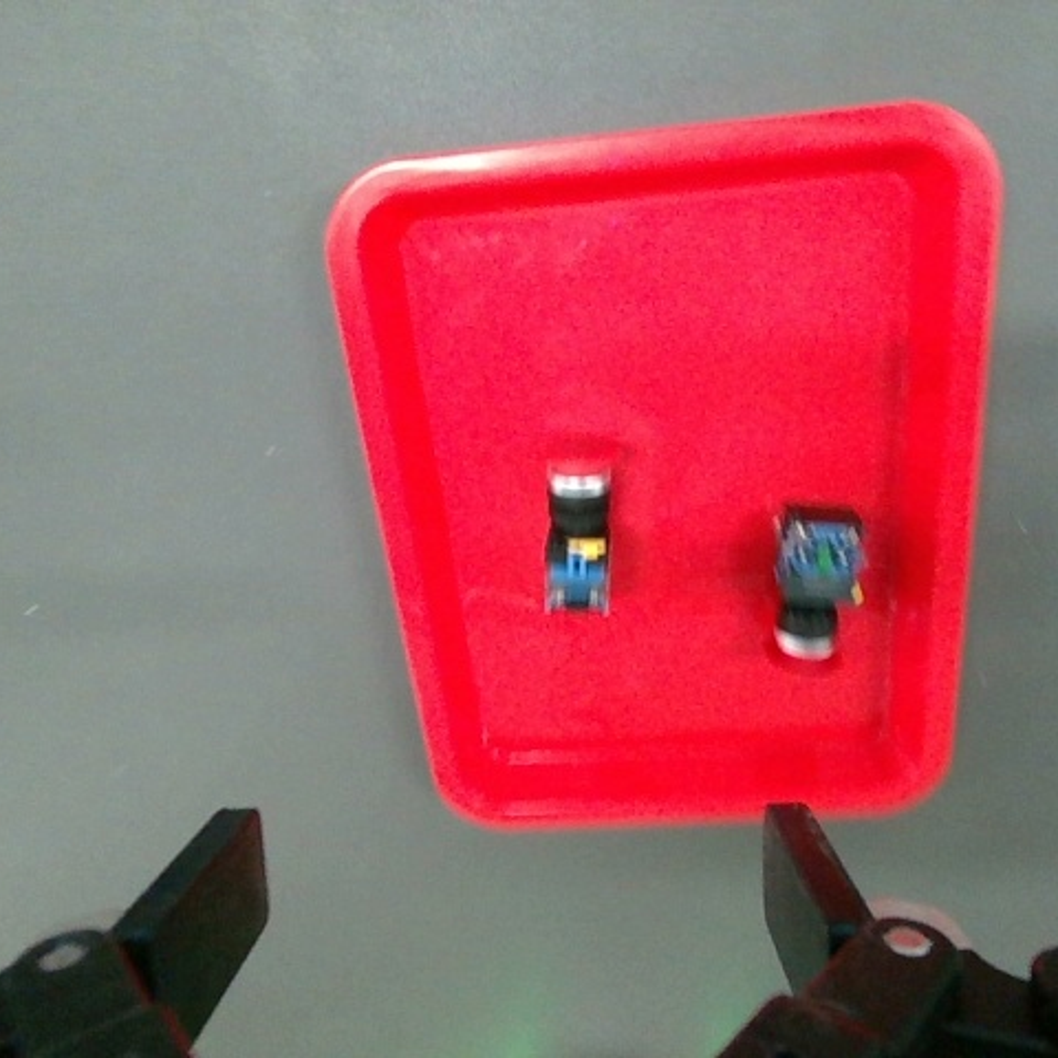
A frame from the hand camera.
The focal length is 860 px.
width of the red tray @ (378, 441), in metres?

About 0.271 metres

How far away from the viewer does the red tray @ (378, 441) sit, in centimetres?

About 38.6 centimetres

